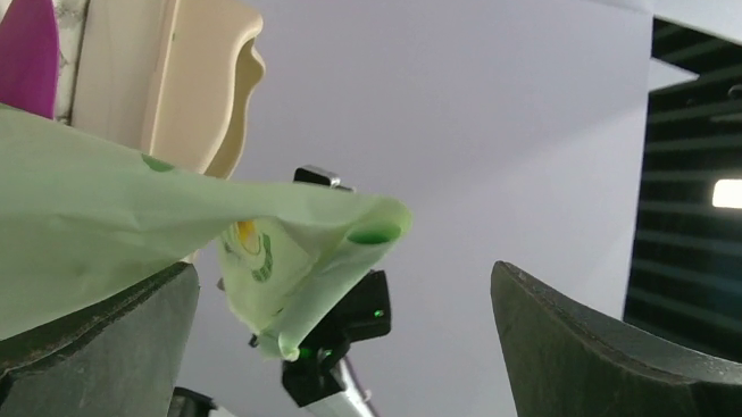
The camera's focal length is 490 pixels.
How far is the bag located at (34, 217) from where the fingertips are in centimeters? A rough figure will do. about 9 centimeters
